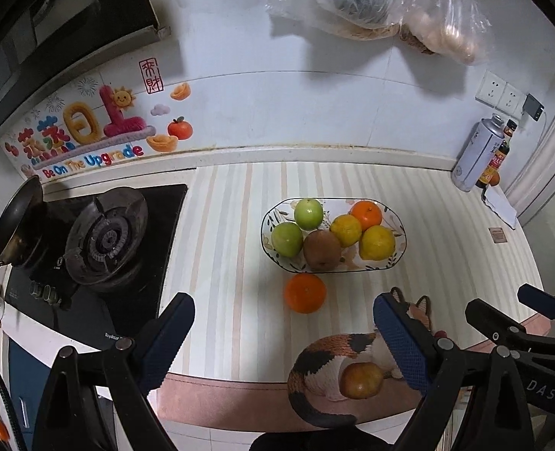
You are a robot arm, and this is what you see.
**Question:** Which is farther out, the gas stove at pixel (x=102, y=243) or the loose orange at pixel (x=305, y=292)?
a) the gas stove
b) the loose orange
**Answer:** a)

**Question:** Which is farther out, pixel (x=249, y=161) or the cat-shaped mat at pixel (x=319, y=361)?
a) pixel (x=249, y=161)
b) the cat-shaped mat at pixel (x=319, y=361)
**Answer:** a)

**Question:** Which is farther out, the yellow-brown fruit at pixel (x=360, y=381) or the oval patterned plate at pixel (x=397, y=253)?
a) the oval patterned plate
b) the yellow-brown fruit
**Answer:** a)

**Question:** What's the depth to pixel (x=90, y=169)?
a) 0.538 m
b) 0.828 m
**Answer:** a)

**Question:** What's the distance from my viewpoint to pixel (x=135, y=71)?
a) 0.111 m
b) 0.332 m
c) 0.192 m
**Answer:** b)

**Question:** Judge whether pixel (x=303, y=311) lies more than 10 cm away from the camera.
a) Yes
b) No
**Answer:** a)

